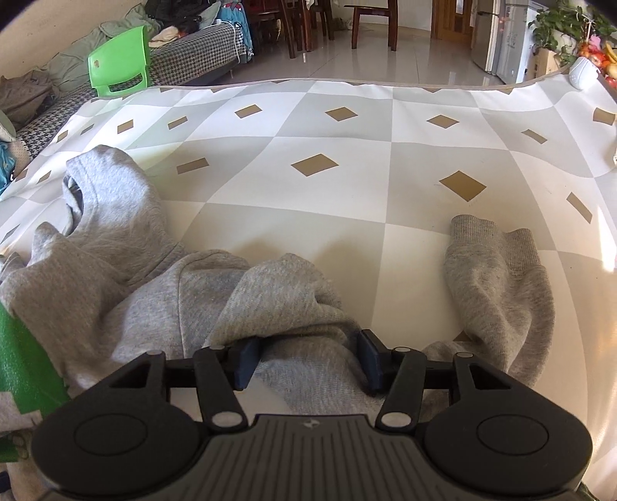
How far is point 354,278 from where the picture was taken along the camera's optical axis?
7.94 inches

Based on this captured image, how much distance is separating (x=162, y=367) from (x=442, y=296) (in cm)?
17.8

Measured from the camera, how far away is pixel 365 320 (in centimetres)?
18.2

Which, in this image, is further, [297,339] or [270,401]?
[270,401]

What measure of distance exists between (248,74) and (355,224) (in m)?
1.86

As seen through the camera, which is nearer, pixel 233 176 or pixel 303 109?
pixel 233 176

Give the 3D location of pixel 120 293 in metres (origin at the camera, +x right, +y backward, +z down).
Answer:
(-0.122, -0.156, 0.016)

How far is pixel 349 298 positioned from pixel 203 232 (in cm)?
14.0

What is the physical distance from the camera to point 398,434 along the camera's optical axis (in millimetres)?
53

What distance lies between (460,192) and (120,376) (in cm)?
31.4

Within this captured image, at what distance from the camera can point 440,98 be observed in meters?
0.46

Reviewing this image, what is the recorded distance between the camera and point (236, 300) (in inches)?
4.71

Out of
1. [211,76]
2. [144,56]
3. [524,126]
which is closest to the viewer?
[524,126]

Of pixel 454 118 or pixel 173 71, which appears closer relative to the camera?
pixel 454 118

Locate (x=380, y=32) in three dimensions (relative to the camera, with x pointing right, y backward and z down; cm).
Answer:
(83.9, -251.2, -281.6)

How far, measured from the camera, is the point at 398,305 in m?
0.19

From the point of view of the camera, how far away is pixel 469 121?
0.38 metres

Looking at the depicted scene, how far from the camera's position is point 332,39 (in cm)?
221.9

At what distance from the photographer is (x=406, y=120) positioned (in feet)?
1.32

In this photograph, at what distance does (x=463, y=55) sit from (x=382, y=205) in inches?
125.63

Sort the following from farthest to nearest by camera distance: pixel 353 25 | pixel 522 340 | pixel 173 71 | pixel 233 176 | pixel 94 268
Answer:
pixel 353 25, pixel 173 71, pixel 233 176, pixel 94 268, pixel 522 340

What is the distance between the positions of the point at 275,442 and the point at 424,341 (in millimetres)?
144

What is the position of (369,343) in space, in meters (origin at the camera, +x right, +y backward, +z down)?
(0.023, -0.109, 0.030)
